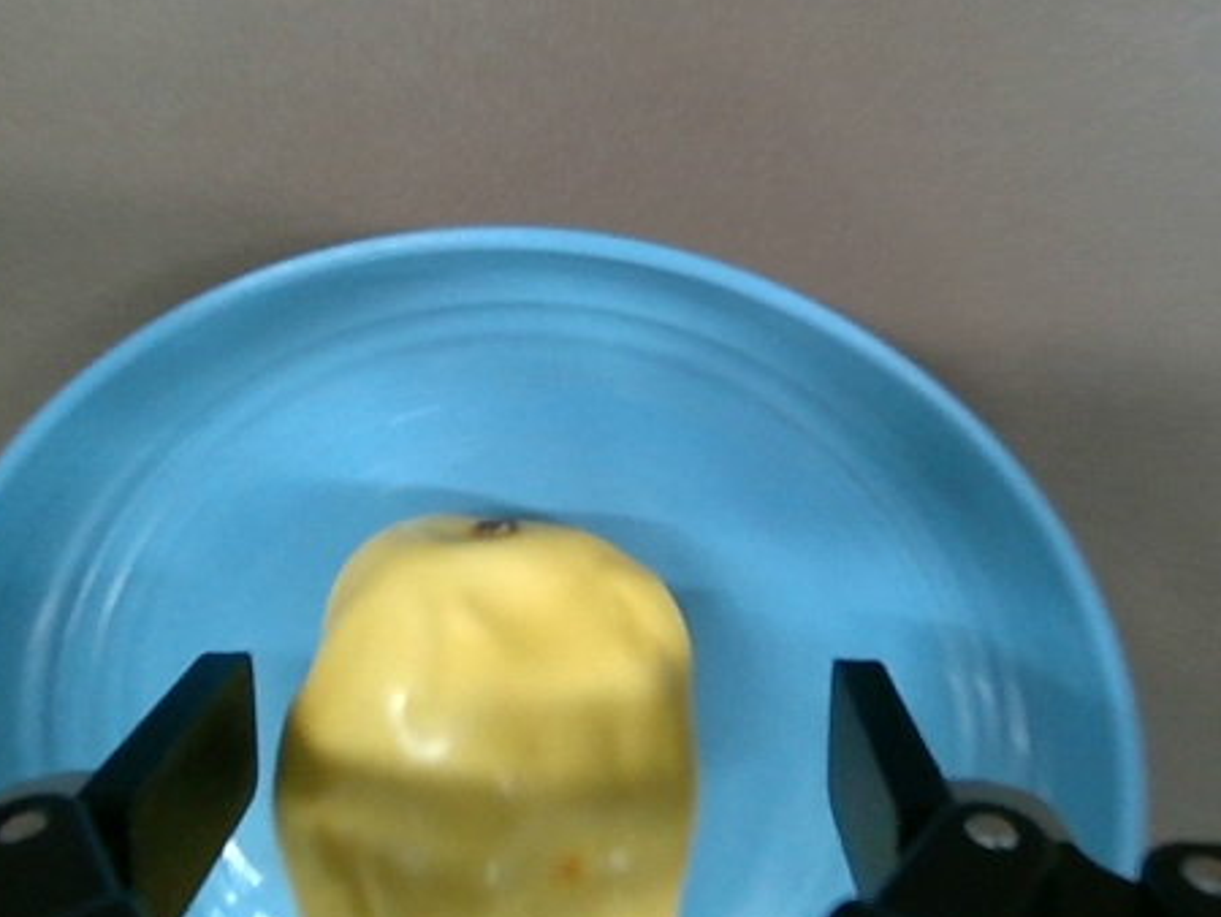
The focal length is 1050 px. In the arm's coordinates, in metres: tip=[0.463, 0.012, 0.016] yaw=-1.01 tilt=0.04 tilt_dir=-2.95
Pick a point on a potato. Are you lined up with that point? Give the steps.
Potato: pixel (492, 742)
Where the gripper would land: (550, 690)
Gap right in the image ≈ -0.006 m
Gap up in the image ≈ 0.006 m, after correcting for the viewing angle (in raw pixels, the point is below the landing spot)
Image right, in the arm's axes = (cos(yaw), sin(yaw)) = (cos(-1.01), sin(-1.01)) = (0.532, -0.847)
Image up, in the arm's axes = (-sin(yaw), cos(yaw)) = (0.847, 0.532)
Move = gap right × image right + gap up × image up = -0.006 × (0.532, -0.847) + 0.006 × (0.847, 0.532) = (0.002, 0.008) m
New position = tip + move = (0.463, 0.012) + (0.002, 0.008) = (0.465, 0.020) m
Distance to move = √(0.002² + 0.008²) = 0.008 m
Lined up (within 0.02 m)? 0.008 < 0.02, so yes
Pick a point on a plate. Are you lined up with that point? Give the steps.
Plate: pixel (560, 375)
Where the gripper would land: (550, 690)
Gap right in the image ≈ 0.002 m
Gap up in the image ≈ 0.047 m
Image right, in the arm's axes = (cos(yaw), sin(yaw)) = (cos(-1.01), sin(-1.01)) = (0.532, -0.847)
Image up, in the arm's axes = (-sin(yaw), cos(yaw)) = (0.847, 0.532)
Move = gap right × image right + gap up × image up = 0.002 × (0.532, -0.847) + 0.047 × (0.847, 0.532) = (0.041, 0.023) m
New position = tip + move = (0.463, 0.012) + (0.041, 0.023) = (0.504, 0.035) m
Distance to move = √(0.041² + 0.023²) = 0.047 m
Lined up (within 0.02 m)? 0.047 ≥ 0.02, so no
